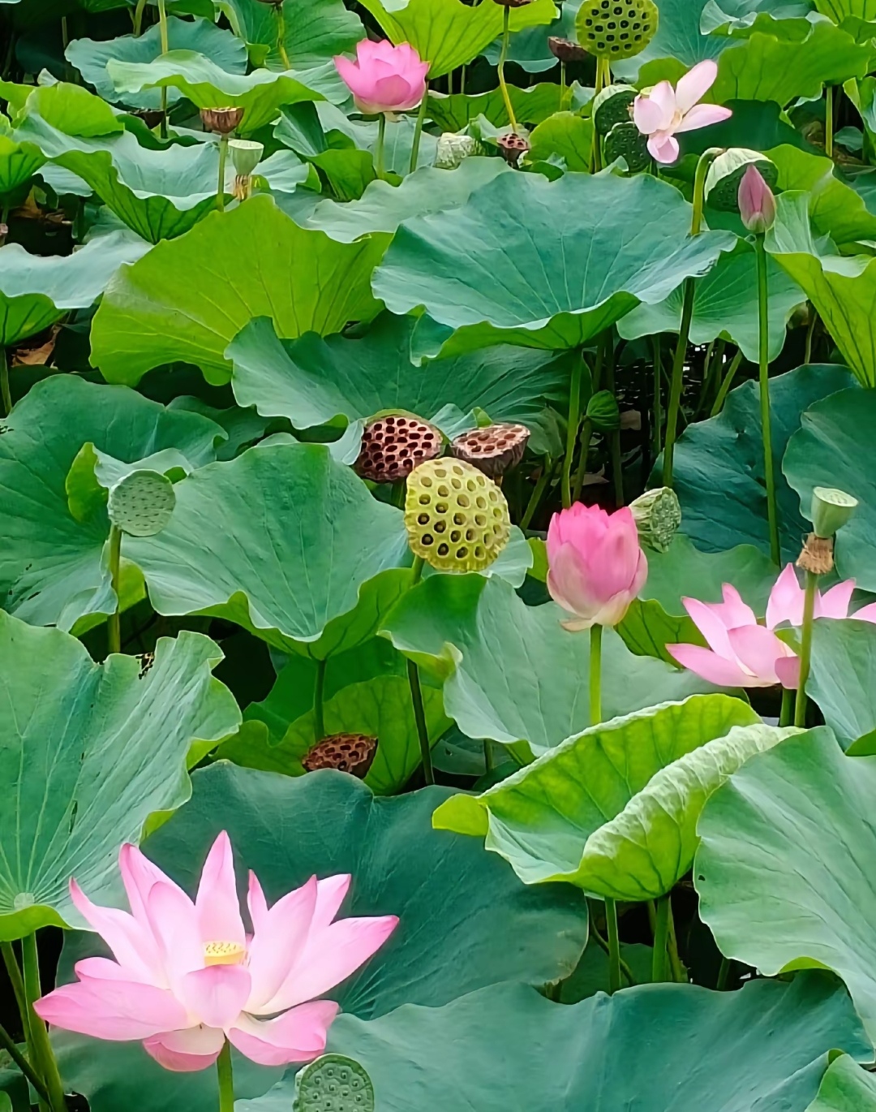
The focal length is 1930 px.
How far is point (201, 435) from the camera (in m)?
2.183
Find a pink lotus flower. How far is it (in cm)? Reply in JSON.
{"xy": [213, 965], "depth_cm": 125.7}
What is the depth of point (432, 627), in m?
1.706
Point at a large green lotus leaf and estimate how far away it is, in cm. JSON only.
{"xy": [543, 260], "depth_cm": 227.0}
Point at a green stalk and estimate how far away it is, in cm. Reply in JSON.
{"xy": [766, 396], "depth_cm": 205.4}
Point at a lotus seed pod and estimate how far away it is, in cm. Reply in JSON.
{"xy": [455, 516], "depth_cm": 165.5}
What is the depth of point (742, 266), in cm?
234.8
